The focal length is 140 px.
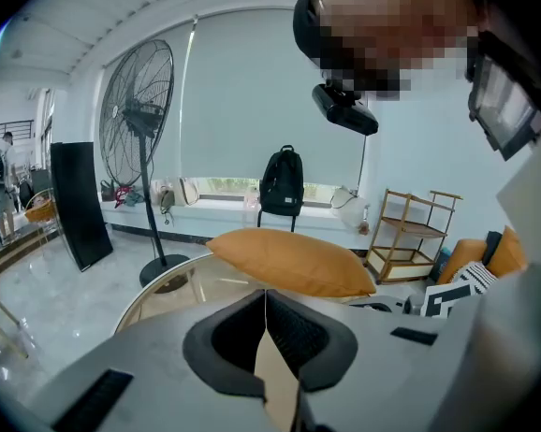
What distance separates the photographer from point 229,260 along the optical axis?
0.309 m

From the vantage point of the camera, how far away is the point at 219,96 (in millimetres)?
940

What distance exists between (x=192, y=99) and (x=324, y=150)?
123.4 cm

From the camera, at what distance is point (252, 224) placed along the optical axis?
43.00 inches

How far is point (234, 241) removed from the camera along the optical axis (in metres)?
0.314

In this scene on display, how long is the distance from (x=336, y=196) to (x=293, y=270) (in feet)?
3.304

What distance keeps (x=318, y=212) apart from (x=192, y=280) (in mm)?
1030

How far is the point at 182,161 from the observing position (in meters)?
1.124

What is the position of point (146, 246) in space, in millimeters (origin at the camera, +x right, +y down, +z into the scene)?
(-1167, 284, 1039)

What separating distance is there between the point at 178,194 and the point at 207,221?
0.341 metres

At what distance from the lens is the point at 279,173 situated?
101.5cm

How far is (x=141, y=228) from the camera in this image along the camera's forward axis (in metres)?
1.167

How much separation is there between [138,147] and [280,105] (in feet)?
3.403

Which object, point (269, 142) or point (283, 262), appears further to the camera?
point (269, 142)

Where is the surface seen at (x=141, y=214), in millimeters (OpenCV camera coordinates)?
(-1280, -22, 1097)

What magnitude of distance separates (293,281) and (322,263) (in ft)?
0.216

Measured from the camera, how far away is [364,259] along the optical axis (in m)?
1.113

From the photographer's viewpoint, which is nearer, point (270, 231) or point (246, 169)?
point (270, 231)

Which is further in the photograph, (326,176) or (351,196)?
(326,176)

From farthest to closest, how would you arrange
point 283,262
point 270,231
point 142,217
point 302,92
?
point 142,217, point 302,92, point 270,231, point 283,262

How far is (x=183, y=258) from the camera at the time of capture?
0.917m

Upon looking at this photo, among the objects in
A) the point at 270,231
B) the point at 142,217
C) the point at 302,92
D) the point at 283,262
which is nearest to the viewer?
the point at 283,262

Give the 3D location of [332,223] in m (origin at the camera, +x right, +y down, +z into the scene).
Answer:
(0.492, 0.054, 1.072)
